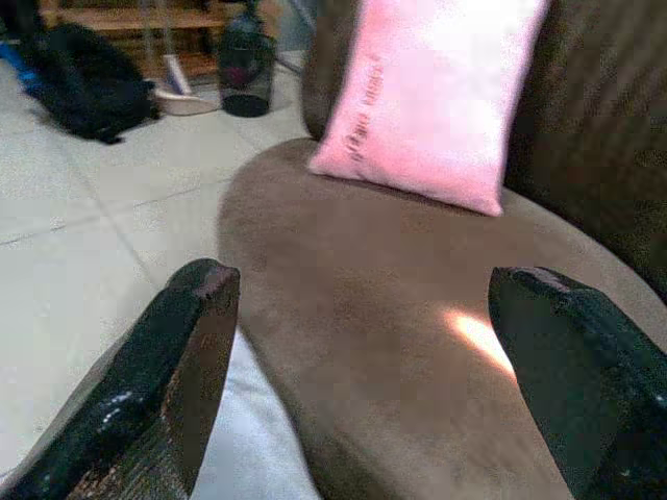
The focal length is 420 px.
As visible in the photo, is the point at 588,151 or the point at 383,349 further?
the point at 588,151

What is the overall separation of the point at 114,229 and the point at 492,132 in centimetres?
90.7

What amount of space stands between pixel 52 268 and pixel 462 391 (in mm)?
924

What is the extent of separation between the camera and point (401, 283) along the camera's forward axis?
1.463 ft

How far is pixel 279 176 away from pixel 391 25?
0.250 metres

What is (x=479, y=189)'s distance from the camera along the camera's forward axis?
0.564 metres

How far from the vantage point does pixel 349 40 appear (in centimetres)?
63.8

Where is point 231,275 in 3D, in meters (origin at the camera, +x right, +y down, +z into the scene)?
(-0.023, 0.006, 0.092)

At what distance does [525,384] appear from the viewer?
0.089 metres

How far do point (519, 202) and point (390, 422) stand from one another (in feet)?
1.424

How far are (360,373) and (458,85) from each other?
0.375 meters

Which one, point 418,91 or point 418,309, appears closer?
point 418,309

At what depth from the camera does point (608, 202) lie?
592 mm

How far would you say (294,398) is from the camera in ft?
1.321

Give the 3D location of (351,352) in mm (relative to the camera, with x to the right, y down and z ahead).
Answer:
(16, 101, 398)

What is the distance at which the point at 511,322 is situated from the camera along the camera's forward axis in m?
0.095

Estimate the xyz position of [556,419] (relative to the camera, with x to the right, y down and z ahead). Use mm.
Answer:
(41, 32, 77)

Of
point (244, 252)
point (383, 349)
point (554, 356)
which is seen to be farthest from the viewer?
point (244, 252)

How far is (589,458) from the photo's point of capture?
0.225ft

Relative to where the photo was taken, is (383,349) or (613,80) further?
(613,80)

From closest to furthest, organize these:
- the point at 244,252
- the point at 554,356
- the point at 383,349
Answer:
the point at 554,356, the point at 383,349, the point at 244,252

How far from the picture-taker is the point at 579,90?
602 mm

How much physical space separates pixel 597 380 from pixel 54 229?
1196 millimetres
